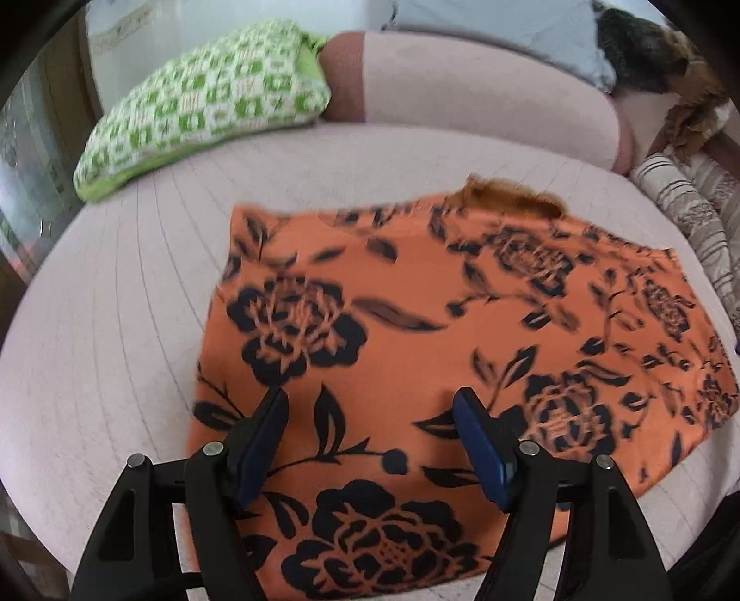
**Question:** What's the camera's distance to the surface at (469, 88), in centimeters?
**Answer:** 39.3 cm.

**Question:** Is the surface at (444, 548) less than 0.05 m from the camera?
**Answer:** nope

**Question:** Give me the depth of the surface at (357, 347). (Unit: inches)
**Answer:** Around 5.4 in.

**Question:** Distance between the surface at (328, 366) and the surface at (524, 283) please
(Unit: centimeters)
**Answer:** About 13.2 cm apart.

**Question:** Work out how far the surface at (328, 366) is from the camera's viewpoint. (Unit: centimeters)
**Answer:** Looks like 13.1 cm.

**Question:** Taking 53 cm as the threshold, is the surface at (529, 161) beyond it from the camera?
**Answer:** nope

